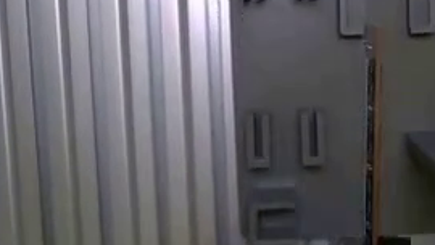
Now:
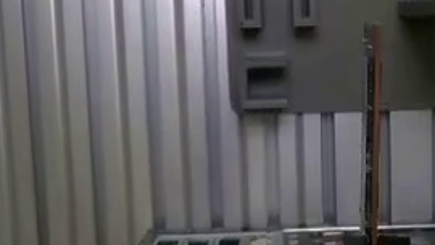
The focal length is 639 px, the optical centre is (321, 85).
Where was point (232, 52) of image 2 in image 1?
[242, 185]
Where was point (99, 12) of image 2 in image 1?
[111, 146]
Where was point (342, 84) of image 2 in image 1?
[348, 214]
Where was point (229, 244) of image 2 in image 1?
out of view
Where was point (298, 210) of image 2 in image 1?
out of view
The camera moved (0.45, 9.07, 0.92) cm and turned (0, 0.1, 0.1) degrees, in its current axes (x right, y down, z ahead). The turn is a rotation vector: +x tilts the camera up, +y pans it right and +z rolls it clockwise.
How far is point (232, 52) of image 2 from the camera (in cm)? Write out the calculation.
Match in image 1: (242, 185)
Lens distortion: small
With the camera's turn undone = (242, 185) rotated by (0, -0.1, -0.1) degrees = (241, 185)
Disparity in y = 185 − 52 = 133 px
Pixels from centre = 185 − 85 = 100 px
Depth = (focal length × move down − pixels from centre × move ahead) / disparity = (639 × 9.07 − 100 × 0.92) / 133 = (5795.73 − 92) / 133 = 5703.73 / 133 = 42.9 cm
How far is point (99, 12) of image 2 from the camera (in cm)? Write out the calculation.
Match in image 1: (111, 146)
Lens distortion: small
With the camera's turn undone = (111, 146) rotated by (0, -0.1, -0.1) degrees = (110, 146)
Disparity in y = 146 − 12 = 134 px
Pixels from centre = 146 − 85 = 61 px
Depth = (focal length × move down − pixels from centre × move ahead) / disparity = (639 × 9.07 − 61 × 0.92) / 134 = (5795.73 − 56.12) / 134 = 5739.61 / 134 = 42.8 cm
